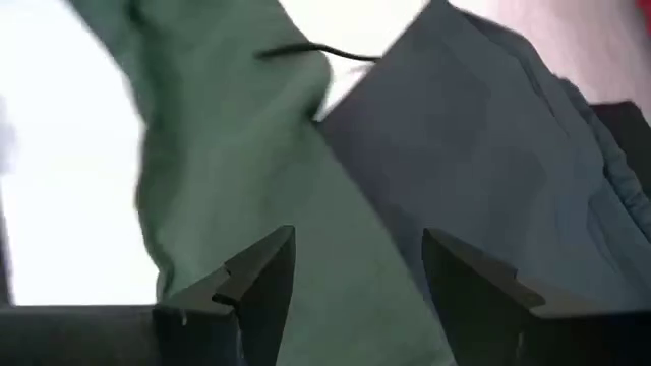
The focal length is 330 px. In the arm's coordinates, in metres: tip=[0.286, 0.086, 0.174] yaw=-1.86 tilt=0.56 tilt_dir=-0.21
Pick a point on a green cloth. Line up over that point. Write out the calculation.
Green cloth: pixel (206, 101)
Spot straight below the gripper: (349, 246)
Offset right in the image: about -0.126 m
Offset up in the image: about 0.130 m
Image right, in the arm's axes = (cos(yaw), sin(yaw)) = (cos(-1.86), sin(-1.86)) = (-0.285, -0.958)
Image up, in the arm's axes = (-sin(yaw), cos(yaw)) = (0.958, -0.285)
Move = offset right * image right + offset up * image up = -0.126 * (-0.285, -0.958) + 0.130 * (0.958, -0.285) = (0.160, 0.084) m
Target = tip + move = (0.286, 0.086) + (0.160, 0.084) = (0.446, 0.170) m
Distance to move = sqrt(0.160^2 + 0.084^2) = 0.181 m
Lined up to begin with (within 0.02 m)? 0.181 >= 0.02, so no
